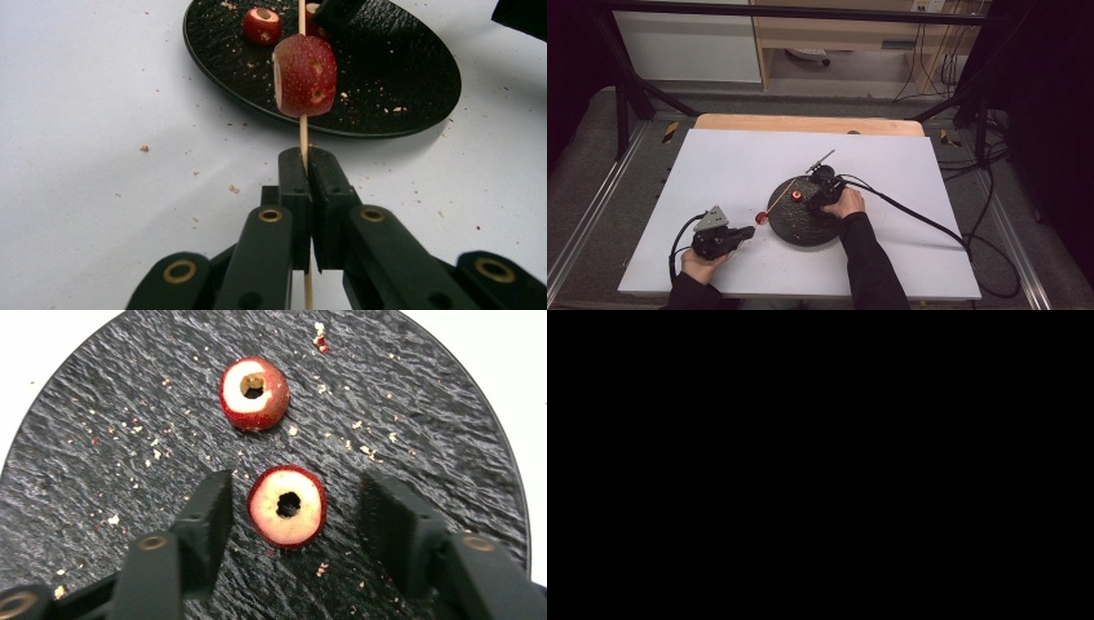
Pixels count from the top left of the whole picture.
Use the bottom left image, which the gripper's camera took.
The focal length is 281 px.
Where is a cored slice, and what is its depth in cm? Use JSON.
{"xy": [288, 507], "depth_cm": 10.5}
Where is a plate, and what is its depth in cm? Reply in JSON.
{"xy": [427, 415], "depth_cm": 11.0}
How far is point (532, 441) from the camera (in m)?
0.120
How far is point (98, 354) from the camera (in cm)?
13.0
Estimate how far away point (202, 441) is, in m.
0.128
